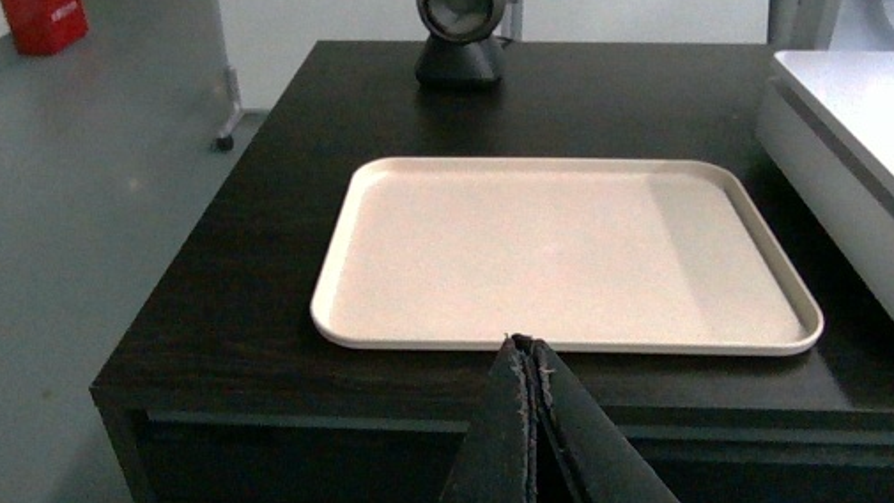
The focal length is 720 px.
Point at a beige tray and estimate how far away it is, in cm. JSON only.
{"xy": [455, 254], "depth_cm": 50.1}
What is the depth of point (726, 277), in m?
0.470
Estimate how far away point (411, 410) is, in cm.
39.1
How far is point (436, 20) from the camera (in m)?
0.745
